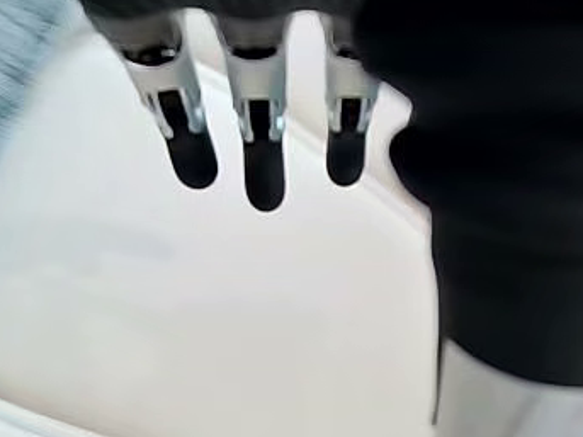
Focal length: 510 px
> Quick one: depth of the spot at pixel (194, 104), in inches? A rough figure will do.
6 inches.
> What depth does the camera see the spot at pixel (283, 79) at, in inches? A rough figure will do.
6 inches.
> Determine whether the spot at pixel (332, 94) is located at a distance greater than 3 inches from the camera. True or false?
True.
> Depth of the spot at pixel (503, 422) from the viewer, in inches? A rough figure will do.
3 inches.
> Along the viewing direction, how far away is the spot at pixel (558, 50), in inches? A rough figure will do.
2 inches.
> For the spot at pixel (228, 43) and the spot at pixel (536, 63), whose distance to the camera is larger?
The spot at pixel (228, 43).
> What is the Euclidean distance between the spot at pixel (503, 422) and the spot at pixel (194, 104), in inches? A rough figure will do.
4 inches.
